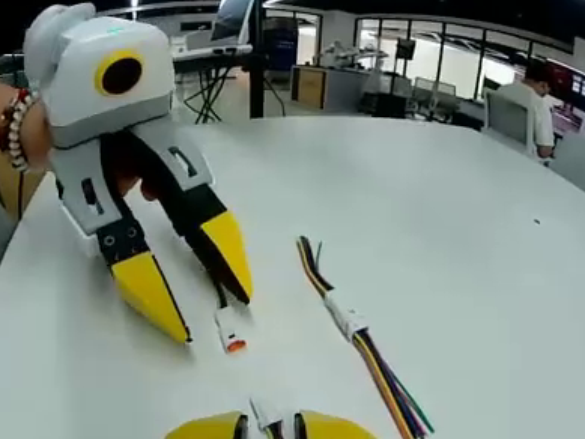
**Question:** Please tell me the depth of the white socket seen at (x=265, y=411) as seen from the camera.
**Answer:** 4.8 inches.

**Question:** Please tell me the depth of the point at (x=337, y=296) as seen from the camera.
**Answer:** 7.1 inches.

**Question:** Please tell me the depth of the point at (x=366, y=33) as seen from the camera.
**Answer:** 231.3 inches.

